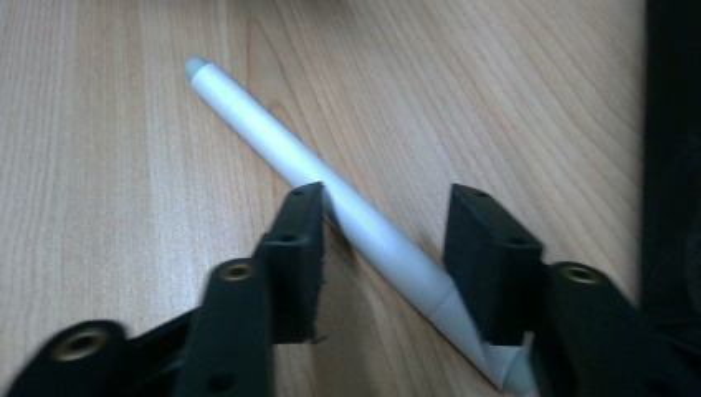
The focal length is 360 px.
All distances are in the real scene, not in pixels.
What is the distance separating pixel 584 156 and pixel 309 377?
0.121 meters

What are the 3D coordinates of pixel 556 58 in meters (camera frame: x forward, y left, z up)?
(0.154, -0.089, 0.060)

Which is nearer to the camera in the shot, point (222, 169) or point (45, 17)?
point (222, 169)

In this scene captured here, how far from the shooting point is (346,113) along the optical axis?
135 mm

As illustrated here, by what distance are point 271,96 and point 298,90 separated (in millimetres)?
11

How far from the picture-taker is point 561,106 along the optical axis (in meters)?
0.142

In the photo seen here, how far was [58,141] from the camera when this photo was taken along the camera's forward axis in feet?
0.408

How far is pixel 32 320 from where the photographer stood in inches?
3.85

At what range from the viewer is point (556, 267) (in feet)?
0.227

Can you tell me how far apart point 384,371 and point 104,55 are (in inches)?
6.19

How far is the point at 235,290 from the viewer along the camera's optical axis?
0.062 metres

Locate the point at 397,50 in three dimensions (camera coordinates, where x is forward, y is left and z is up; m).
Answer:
(0.152, -0.020, 0.063)

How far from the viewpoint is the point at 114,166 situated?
12.1 centimetres

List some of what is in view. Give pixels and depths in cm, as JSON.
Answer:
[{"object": "pen", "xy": [281, 141], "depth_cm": 11.9}]

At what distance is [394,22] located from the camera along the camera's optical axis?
16.0 cm

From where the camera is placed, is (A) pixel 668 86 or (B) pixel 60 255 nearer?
(B) pixel 60 255

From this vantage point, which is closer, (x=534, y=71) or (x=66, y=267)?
(x=66, y=267)
